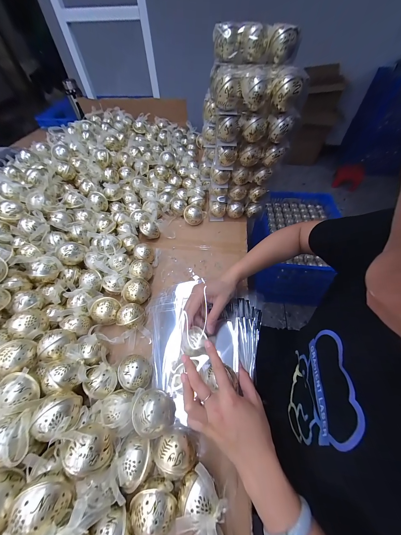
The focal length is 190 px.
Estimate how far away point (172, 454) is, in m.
0.258
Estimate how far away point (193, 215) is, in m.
0.584
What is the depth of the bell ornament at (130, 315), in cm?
40.7
